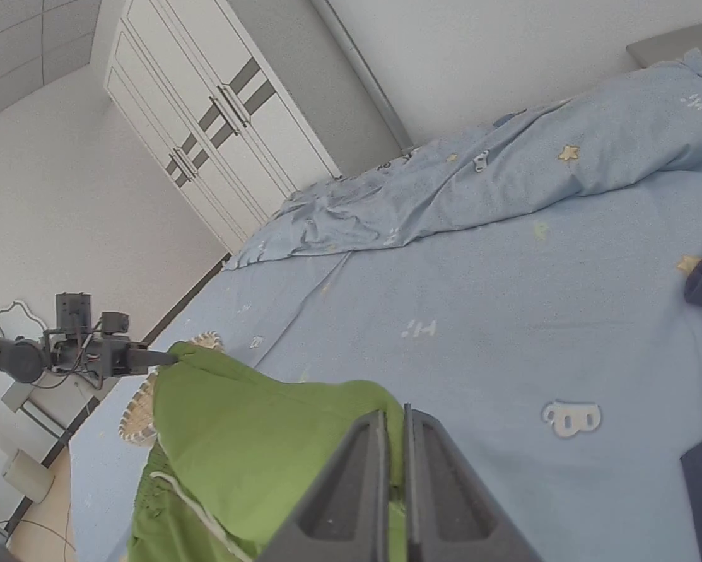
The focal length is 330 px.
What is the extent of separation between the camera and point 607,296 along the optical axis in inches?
11.14

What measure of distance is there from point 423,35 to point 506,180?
3.827ft

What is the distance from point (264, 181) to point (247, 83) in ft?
1.760

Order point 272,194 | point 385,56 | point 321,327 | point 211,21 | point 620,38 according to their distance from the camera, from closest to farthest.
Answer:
point 321,327, point 620,38, point 211,21, point 385,56, point 272,194

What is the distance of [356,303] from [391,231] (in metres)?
0.183

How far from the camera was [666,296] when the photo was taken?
23.4 centimetres

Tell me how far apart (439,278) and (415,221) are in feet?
0.577

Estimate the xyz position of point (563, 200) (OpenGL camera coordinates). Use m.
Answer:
(0.331, 0.120, -0.436)

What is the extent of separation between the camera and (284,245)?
1.015 meters

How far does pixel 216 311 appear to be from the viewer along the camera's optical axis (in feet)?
3.351

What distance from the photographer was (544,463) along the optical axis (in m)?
0.220

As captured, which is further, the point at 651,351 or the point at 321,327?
the point at 321,327

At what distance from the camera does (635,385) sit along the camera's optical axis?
209 millimetres

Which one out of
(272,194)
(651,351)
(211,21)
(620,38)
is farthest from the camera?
(272,194)

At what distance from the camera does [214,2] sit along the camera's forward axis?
1026 mm

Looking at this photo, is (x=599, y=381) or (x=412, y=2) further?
(x=412, y=2)

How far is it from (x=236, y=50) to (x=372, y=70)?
2.220 feet

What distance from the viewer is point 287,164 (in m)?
1.511

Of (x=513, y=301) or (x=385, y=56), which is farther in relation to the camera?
(x=385, y=56)

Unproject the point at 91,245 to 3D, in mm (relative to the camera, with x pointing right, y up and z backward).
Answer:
(-2517, 286, -2724)

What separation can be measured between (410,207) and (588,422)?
51.2cm

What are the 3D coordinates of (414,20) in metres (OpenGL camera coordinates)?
(0.259, 1.157, -1.172)

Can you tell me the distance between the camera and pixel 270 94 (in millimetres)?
1251
